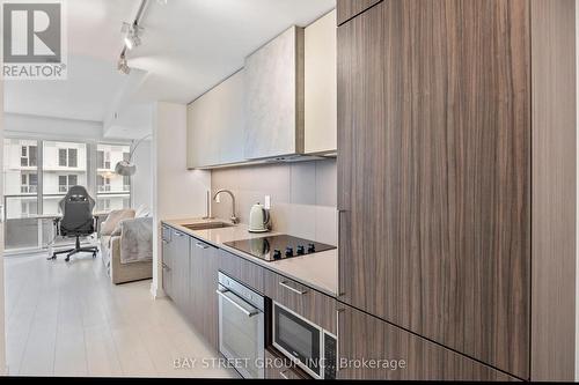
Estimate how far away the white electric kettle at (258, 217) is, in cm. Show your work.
Opposite edges: (258, 202), (258, 232)
True span ≈ 25.8 cm
Span in the image = 232 - 202 = 30 px
Focal length ≈ 310 px
Distance = focal length * true span / span in the image = 310 * 25.8 / 30 = 266.6 cm
